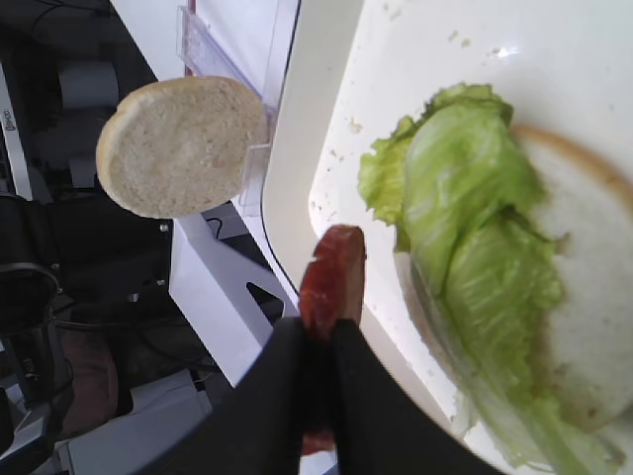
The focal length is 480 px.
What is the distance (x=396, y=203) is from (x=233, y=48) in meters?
0.19

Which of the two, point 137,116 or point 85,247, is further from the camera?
point 85,247

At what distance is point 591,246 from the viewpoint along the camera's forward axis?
0.12m

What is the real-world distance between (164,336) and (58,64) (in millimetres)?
2650

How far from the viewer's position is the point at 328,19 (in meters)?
0.20

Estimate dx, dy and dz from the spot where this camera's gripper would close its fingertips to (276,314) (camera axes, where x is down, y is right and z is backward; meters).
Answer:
(0.054, -0.040, -0.337)

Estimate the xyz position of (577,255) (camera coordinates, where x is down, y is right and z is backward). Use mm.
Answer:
(8, 65, -123)

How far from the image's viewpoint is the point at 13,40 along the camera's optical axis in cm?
155.9

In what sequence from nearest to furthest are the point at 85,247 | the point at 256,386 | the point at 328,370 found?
the point at 256,386, the point at 328,370, the point at 85,247

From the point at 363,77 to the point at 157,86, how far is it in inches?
3.85

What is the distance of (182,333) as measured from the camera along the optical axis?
131.0 centimetres

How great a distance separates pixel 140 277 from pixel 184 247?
71mm

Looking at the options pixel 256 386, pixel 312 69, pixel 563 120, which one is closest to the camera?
pixel 256 386

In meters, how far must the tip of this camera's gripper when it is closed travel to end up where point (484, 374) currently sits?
0.05

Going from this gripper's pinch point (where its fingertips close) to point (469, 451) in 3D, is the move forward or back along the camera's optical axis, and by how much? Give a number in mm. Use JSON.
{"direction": "back", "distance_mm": 53}

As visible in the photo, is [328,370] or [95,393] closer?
[328,370]

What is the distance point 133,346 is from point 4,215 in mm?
896

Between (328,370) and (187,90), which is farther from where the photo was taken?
(187,90)

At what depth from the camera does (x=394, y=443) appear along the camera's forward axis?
0.07m

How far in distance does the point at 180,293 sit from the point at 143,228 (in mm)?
75

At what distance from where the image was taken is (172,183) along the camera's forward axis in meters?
0.27

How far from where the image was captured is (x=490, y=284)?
12.9 centimetres

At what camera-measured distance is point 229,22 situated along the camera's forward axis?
0.30 meters

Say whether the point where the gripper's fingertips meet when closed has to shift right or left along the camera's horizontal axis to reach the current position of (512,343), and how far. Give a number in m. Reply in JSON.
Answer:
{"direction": "right", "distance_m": 0.053}

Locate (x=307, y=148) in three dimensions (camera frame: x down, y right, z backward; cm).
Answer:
(-3.6, -0.6, -23.7)

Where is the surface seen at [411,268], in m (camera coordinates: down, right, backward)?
(0.015, 0.030, -0.157)

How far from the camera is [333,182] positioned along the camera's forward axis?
0.780ft
